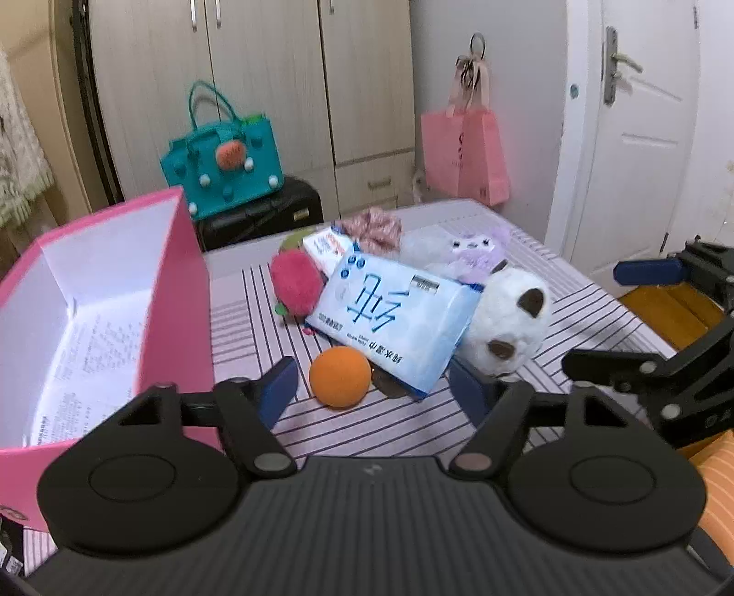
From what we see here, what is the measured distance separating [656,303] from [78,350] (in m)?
1.816

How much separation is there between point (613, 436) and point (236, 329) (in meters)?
0.286

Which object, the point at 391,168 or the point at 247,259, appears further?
the point at 391,168

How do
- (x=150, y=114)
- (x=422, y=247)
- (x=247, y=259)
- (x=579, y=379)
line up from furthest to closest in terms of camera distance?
(x=150, y=114), (x=247, y=259), (x=422, y=247), (x=579, y=379)

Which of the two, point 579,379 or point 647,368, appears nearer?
point 647,368

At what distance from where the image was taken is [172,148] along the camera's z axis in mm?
732

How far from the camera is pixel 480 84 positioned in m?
0.788

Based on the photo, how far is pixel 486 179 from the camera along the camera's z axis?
2.736ft

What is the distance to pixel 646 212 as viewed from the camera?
94.1 cm

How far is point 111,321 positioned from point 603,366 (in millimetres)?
415

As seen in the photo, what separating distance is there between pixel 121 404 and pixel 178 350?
11.4 cm

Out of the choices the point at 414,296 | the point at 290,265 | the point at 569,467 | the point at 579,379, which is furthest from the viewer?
the point at 290,265

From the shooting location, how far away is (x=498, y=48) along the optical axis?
0.702 m

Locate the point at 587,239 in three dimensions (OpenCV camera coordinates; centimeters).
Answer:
(65.4, -13.4, 87.4)

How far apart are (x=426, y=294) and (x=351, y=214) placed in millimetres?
1047

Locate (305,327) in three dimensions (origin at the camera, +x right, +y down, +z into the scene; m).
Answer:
(-0.054, 0.036, 0.281)

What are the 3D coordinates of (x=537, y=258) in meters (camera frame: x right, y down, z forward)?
(0.189, -0.029, 0.353)

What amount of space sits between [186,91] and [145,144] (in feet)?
0.612

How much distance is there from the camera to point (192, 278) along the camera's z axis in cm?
25.9

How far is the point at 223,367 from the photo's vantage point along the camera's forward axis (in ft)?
0.812

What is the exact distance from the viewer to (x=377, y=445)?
0.633 ft

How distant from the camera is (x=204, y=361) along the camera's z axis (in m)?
0.223
